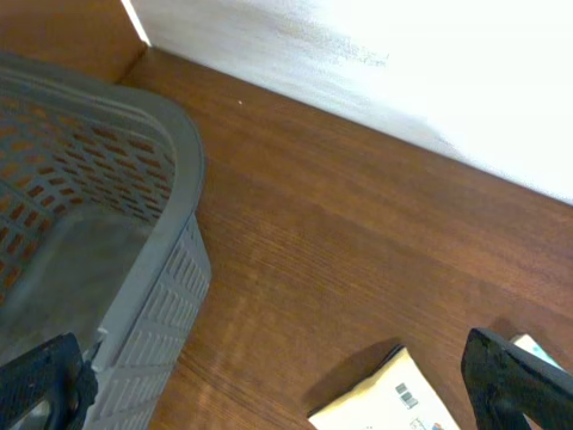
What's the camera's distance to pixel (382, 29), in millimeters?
It's 435mm away.
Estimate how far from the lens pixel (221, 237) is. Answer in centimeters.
Close to 53.4cm.
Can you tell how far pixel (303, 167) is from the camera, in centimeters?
Roughly 57.1cm from the viewpoint.
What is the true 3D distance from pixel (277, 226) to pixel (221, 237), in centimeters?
I'd say 7.9cm.
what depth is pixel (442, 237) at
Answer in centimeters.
52.1cm, roughly.
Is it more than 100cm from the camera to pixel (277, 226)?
No.
